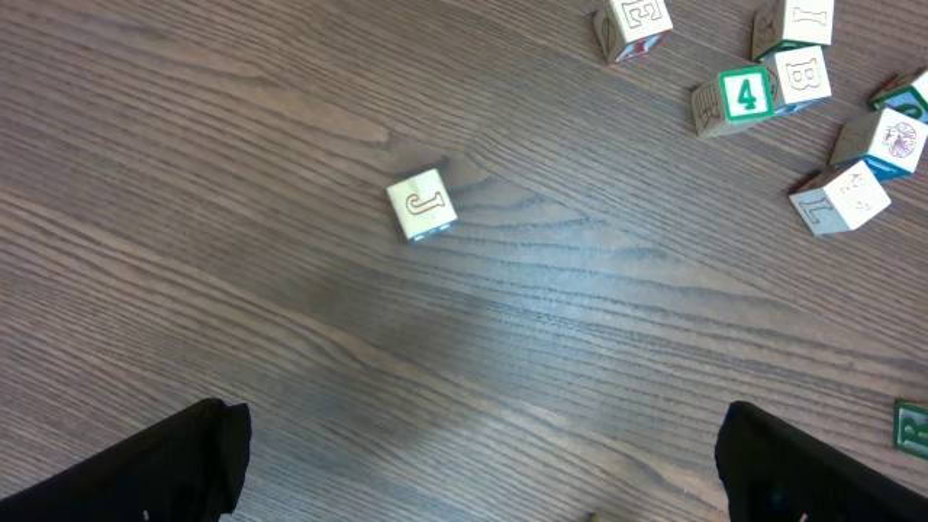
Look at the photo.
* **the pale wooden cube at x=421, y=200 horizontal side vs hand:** left
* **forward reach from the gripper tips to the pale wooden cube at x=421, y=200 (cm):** 17
